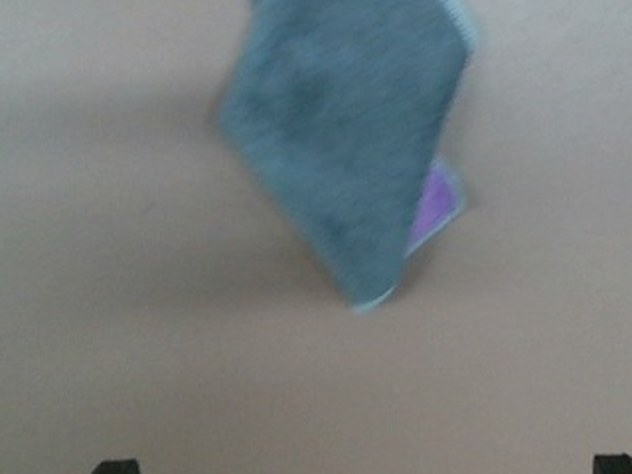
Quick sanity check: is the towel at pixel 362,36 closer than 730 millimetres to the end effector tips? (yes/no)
Yes.
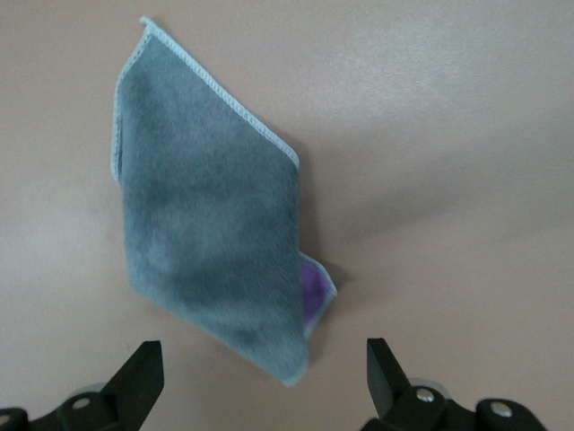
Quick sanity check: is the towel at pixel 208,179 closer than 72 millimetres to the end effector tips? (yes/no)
No.
